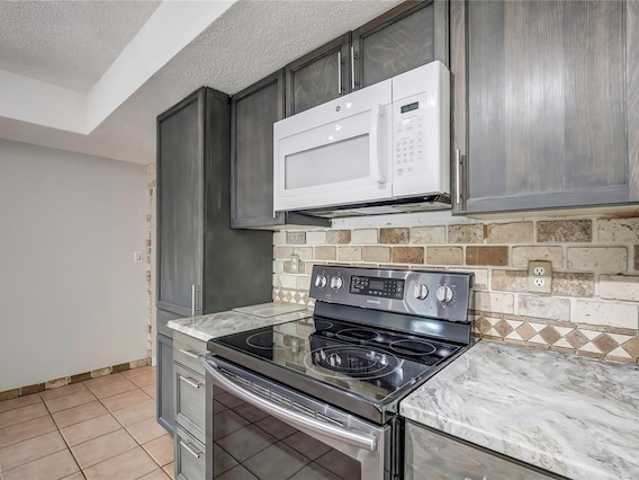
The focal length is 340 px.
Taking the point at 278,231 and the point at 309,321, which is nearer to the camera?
the point at 309,321

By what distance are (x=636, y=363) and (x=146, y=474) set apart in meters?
2.39

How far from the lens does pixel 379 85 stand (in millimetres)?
1226

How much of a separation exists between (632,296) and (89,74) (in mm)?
3202

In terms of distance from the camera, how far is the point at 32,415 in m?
2.67

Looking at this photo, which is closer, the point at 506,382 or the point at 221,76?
the point at 506,382

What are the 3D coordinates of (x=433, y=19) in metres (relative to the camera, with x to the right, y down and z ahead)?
(0.40, -0.77, 1.16)

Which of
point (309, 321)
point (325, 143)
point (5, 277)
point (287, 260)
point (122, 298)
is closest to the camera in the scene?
point (325, 143)

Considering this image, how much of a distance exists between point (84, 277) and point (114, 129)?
1.59m

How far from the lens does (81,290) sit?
3.35m

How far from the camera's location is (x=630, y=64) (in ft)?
2.66

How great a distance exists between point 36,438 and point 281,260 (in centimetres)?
204

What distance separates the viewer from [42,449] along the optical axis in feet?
7.30

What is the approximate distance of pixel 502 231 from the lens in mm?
1303

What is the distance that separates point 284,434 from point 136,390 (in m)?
2.66

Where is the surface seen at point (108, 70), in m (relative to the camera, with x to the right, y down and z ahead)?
(-1.41, -1.13, 2.31)

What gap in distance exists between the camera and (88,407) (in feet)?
9.17

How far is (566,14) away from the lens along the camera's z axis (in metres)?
0.91

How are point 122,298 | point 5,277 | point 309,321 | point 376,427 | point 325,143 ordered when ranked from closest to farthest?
point 376,427, point 325,143, point 309,321, point 5,277, point 122,298

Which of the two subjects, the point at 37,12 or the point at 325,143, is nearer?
the point at 325,143

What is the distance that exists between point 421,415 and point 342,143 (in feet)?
3.26

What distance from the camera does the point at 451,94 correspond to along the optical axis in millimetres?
1116

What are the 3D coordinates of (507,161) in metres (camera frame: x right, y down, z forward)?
(0.57, -0.24, 1.00)
